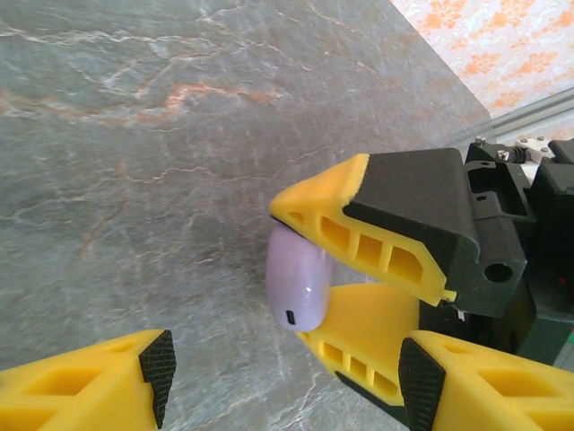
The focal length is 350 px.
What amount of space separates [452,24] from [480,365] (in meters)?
0.548

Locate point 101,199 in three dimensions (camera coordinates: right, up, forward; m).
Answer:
(-0.072, 0.007, 0.140)

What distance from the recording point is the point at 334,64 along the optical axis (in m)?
0.300

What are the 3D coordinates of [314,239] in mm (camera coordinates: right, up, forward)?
(11, -8, 121)

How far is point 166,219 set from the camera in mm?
157

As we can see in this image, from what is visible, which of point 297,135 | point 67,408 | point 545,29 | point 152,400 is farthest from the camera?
point 545,29

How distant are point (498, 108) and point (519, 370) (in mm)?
762

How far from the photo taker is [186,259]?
6.28 inches

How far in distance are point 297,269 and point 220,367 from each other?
0.068m

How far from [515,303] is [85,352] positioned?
0.111 meters

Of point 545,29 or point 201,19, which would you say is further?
point 545,29

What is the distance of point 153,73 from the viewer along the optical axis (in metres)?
0.172

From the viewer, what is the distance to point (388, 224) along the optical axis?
98 mm

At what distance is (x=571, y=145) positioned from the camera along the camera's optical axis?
0.385ft

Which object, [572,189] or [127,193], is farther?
[127,193]

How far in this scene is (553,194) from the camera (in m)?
0.095

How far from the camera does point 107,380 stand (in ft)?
0.213

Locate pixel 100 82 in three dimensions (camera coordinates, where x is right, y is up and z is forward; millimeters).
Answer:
(-79, 58, 151)

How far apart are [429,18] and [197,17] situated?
15.70 inches

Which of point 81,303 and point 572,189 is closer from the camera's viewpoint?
point 572,189

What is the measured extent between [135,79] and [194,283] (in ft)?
0.324

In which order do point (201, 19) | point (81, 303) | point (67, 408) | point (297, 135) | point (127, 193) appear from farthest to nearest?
1. point (297, 135)
2. point (201, 19)
3. point (127, 193)
4. point (81, 303)
5. point (67, 408)

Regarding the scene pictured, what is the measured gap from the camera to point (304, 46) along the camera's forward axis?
0.898 ft
